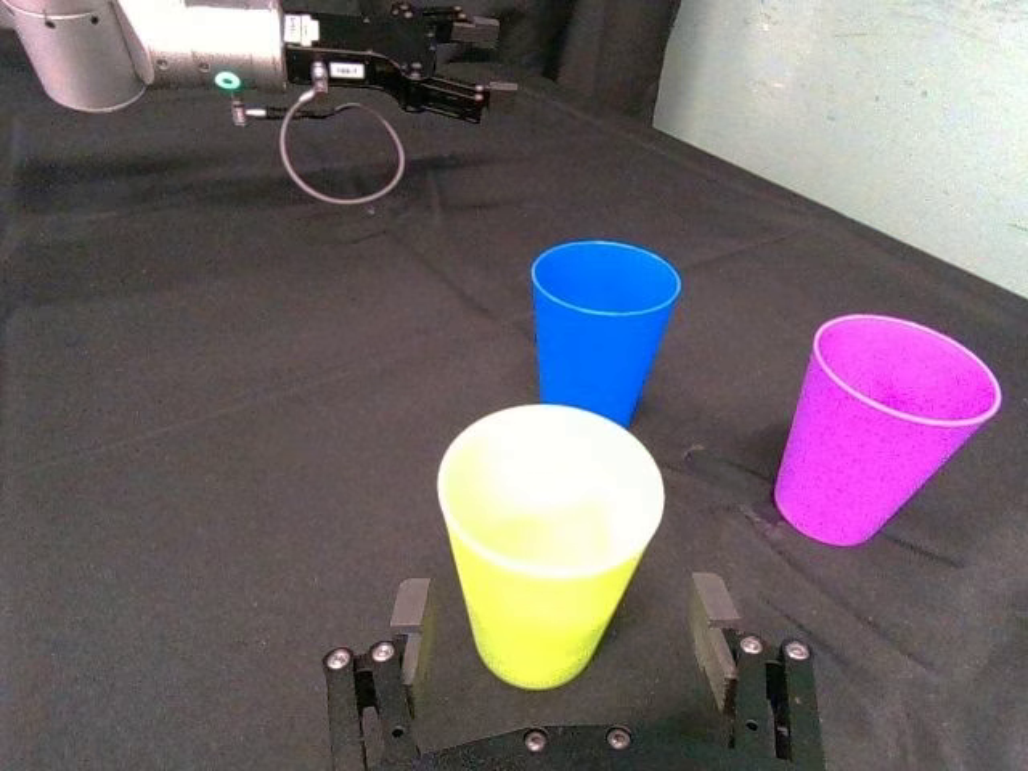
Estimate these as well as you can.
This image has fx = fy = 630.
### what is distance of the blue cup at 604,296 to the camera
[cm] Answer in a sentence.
Relative to the camera, the blue cup at 604,296 sits at a depth of 30.7 centimeters.

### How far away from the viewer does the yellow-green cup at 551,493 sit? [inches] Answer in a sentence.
From where the picture was taken, the yellow-green cup at 551,493 is about 8.2 inches away.

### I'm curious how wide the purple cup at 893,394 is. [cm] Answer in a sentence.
Measured across, the purple cup at 893,394 comes to 6.0 centimeters.

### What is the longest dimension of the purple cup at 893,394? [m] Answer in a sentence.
The longest visible dimension of the purple cup at 893,394 is 0.093 meters.

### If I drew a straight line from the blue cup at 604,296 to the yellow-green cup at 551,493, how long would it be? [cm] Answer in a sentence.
The yellow-green cup at 551,493 lies at a distance from the blue cup at 604,296 of about 13.1 centimeters.

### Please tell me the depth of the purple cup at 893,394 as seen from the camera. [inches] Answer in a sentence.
In this image, the depth of the purple cup at 893,394 is roughly 10.5 inches.

